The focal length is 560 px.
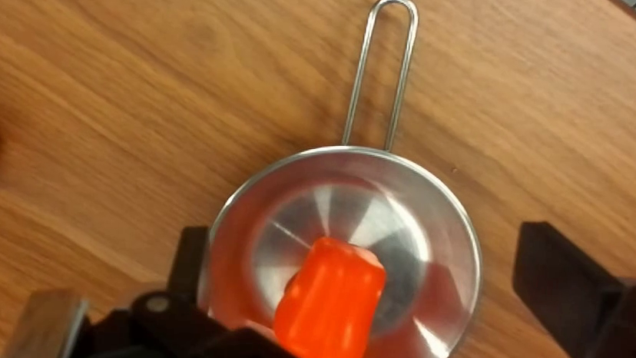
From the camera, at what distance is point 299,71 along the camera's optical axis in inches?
10.89

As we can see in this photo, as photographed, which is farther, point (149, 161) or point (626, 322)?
point (149, 161)

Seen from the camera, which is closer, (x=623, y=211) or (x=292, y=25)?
(x=292, y=25)

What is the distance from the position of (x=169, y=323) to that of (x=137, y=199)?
195mm

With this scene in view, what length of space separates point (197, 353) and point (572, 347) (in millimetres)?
94

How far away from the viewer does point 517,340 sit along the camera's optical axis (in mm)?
315

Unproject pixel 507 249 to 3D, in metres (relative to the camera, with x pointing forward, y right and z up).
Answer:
(0.303, 0.097, -0.037)

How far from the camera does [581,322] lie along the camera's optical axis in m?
0.137

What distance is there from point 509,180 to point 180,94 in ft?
0.561

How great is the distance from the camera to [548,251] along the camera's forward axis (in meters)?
0.151

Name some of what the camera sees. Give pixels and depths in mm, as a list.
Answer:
- pepper [331, 303]: 250 mm
- pan [419, 222]: 288 mm
- handle [402, 85]: 266 mm

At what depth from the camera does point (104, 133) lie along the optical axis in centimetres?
27.9

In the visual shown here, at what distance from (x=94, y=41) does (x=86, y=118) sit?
0.128ft

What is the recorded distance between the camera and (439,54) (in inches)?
10.94

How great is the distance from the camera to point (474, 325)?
1.024 ft

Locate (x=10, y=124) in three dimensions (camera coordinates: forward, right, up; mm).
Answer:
(276, -158, 28)

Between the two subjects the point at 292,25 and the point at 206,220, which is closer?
the point at 292,25

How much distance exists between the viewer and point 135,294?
29.8 cm
